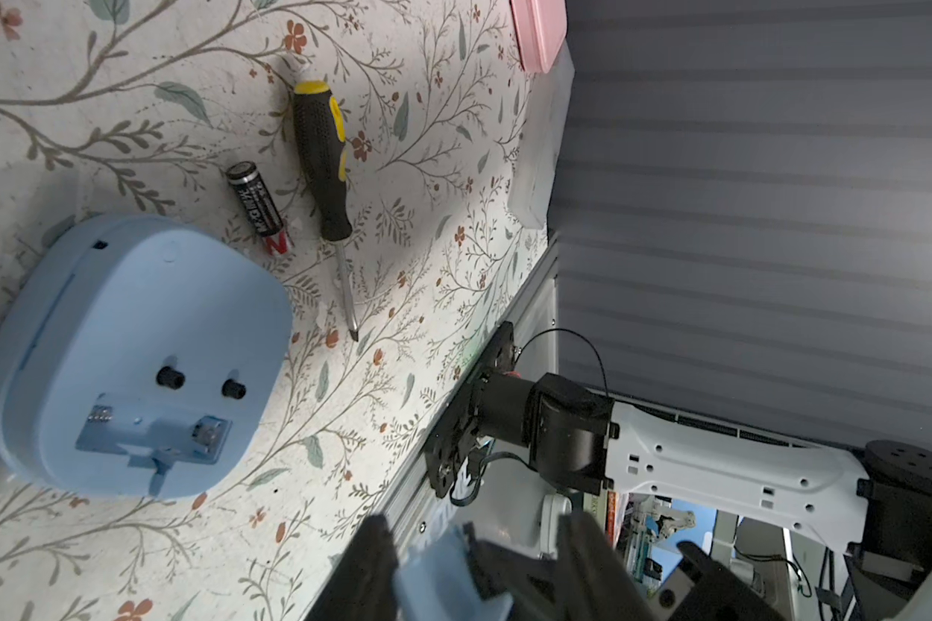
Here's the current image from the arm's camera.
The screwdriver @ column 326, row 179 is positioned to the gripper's left.
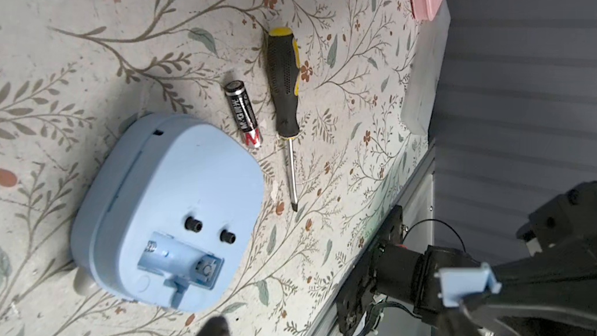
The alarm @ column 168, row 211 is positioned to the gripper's left.
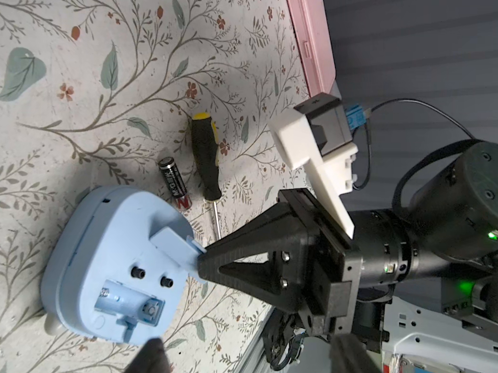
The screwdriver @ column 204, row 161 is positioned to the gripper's left.
